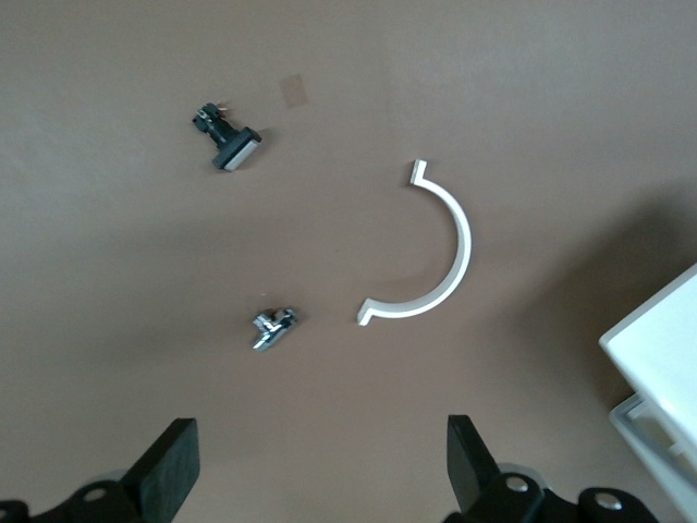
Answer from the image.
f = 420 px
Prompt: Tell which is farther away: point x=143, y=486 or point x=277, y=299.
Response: point x=277, y=299

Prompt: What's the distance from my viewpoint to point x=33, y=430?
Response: about 0.516 m

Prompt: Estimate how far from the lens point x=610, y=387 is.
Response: about 0.546 m

